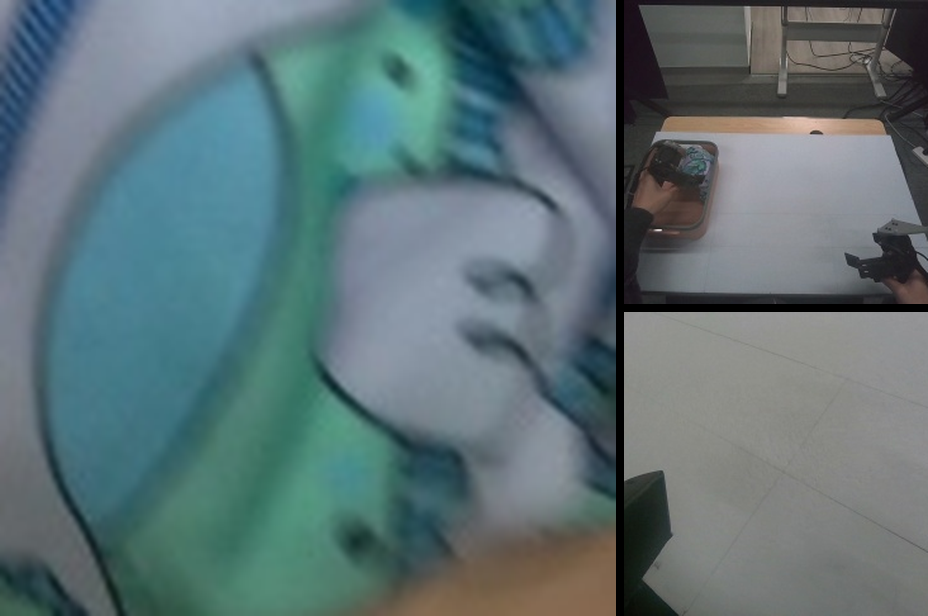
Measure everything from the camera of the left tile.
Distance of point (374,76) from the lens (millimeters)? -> Looks like 88 mm.
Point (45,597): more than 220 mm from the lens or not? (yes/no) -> no
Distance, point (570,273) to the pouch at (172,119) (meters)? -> About 0.036 m apart.
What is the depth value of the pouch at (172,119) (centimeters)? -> Around 8.2 cm.
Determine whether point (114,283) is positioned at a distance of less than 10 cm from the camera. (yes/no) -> yes
